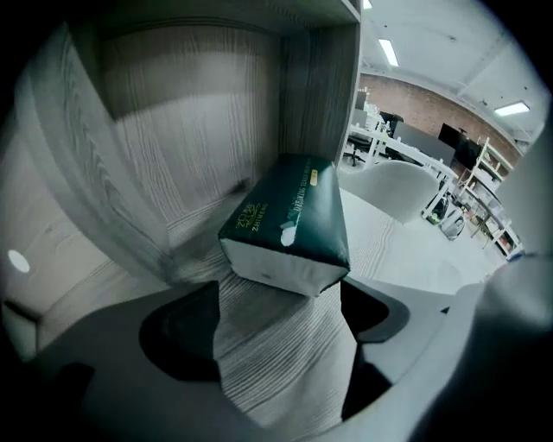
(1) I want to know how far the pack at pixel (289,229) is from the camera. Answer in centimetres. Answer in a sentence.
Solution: The depth of the pack at pixel (289,229) is 8.9 cm.
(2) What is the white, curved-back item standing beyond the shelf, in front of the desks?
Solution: A white chair
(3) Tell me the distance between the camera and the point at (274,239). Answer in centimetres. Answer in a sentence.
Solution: The estimated depth of the point at (274,239) from the camera is 8.4 cm.
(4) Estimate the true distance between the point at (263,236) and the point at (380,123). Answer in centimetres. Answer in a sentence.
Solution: The real-world distance between the point at (263,236) and the point at (380,123) is approximately 251.7 cm.
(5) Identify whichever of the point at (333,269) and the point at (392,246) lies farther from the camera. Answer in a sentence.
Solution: From the camera's viewpoint, the farther of the point at (333,269) and the point at (392,246) is the point at (392,246).
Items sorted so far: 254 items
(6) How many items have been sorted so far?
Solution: So far, 254 items have been sorted.
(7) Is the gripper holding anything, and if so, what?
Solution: It isn't clearly holding anything; a green pack sits just in front of its jaws
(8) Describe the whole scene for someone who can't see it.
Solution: A wide-angle view looks past a gripper's two jaws into a wood-grain shelf or cabinet, where a dark green soft pack with a pale end is lying. To the right, a bright office-like room opens up, with a white chair, desks, monitors, shelving and a brick wall under ceiling lights.
